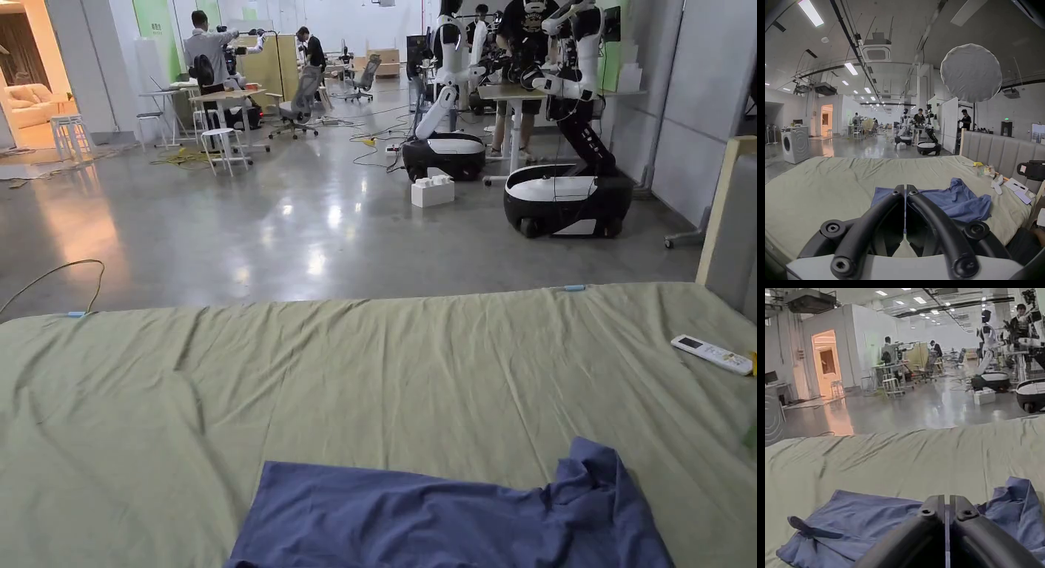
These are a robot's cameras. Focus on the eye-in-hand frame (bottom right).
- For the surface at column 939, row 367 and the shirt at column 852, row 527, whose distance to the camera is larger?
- The surface at column 939, row 367 is deeper.
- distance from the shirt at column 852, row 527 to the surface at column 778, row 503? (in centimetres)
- Straight line: 33 cm.
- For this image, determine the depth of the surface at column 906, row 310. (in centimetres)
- Around 710 cm.
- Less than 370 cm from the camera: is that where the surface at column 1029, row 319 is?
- yes
